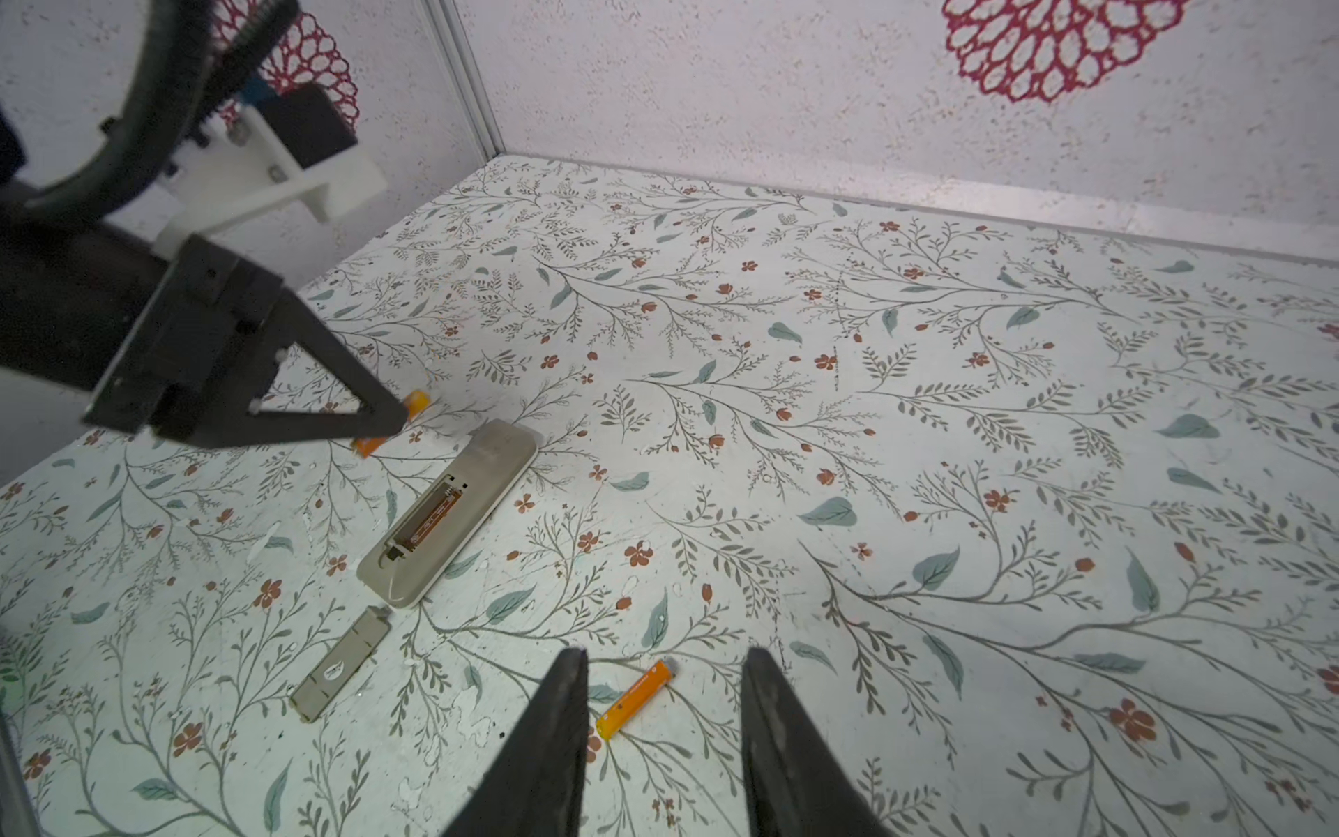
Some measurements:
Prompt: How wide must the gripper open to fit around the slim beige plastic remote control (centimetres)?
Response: 4.4 cm

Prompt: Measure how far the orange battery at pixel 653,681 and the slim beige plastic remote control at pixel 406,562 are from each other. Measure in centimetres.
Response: 16.7 cm

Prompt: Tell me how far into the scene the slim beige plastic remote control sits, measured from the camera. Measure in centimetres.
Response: 29.1 cm

